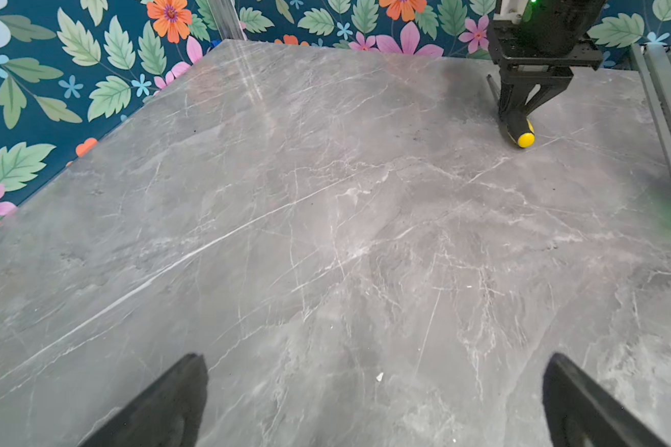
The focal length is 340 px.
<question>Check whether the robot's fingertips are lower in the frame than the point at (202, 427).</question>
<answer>No</answer>
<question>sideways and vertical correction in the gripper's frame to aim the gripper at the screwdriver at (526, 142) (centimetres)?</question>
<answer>17.0 centimetres right, then 4.8 centimetres down</answer>
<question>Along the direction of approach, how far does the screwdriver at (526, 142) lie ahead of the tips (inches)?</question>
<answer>Approximately 11.4 inches</answer>
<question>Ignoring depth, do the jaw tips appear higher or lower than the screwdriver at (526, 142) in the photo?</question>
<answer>Lower</answer>
